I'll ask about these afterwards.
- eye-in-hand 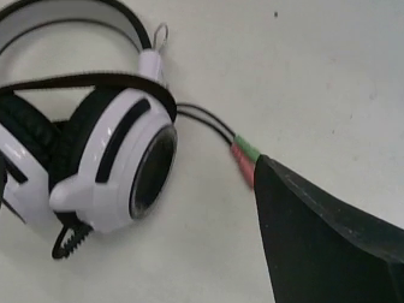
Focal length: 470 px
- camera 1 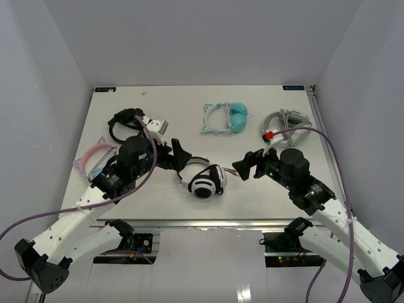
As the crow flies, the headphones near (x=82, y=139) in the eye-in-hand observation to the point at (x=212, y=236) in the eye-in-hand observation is 12.5 cm.
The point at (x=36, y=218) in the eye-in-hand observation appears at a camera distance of 29.4 cm.
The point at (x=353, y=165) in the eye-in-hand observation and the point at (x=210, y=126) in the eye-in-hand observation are 10.4 cm apart.
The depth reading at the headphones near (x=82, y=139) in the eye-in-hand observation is 27.2 cm.
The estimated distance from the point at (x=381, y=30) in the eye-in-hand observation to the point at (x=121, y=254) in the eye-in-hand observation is 25.7 cm.
